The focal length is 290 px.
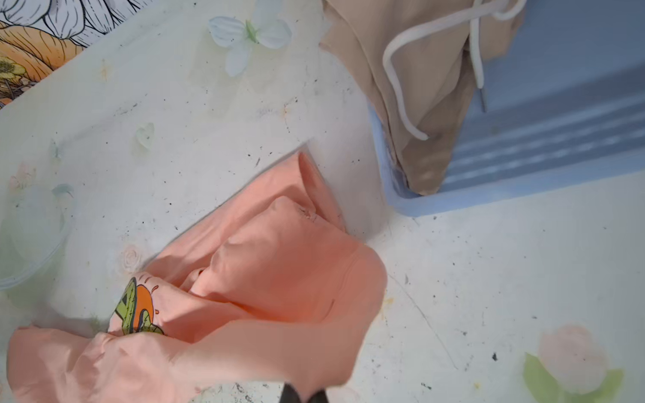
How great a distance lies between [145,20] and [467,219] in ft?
1.542

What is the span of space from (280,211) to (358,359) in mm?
149

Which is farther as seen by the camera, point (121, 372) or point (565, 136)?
point (121, 372)

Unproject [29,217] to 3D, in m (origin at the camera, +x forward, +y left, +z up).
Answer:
(0.449, 0.490, -0.025)

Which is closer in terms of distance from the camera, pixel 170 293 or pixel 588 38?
pixel 588 38

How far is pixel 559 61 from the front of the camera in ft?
0.807

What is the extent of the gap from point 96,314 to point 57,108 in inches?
12.54

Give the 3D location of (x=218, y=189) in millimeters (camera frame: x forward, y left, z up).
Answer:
(335, 123, 12)

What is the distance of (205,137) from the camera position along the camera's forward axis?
35.0 centimetres

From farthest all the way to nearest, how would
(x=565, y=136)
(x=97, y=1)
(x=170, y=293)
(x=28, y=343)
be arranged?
1. (x=97, y=1)
2. (x=28, y=343)
3. (x=170, y=293)
4. (x=565, y=136)

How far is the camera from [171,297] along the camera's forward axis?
291mm

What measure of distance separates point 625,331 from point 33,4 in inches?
27.93

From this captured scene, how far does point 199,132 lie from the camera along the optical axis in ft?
1.163

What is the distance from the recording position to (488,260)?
24.3cm

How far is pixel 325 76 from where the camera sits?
310 mm

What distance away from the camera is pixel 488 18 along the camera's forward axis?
21.4 cm

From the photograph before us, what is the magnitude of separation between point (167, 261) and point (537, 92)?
1.311 feet

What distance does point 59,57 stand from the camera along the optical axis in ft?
1.532

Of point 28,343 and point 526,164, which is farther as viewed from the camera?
point 28,343

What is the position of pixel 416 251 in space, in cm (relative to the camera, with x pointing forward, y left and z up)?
(26.0, -8.3, -4.3)

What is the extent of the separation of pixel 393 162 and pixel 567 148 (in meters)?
0.139

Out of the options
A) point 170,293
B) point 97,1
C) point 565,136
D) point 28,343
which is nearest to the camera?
point 565,136

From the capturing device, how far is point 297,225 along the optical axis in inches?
10.07
